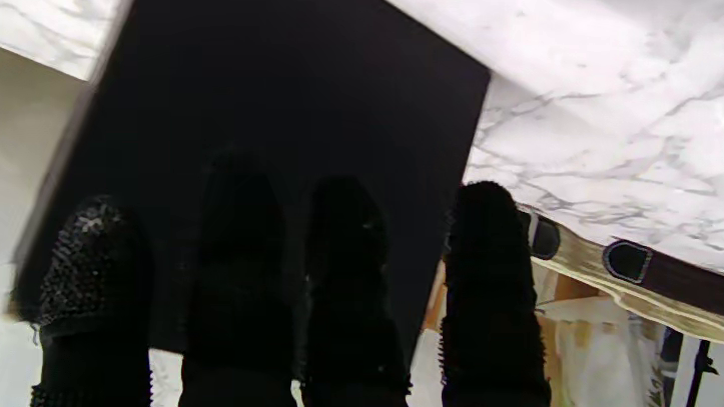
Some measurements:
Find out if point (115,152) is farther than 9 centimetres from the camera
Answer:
yes
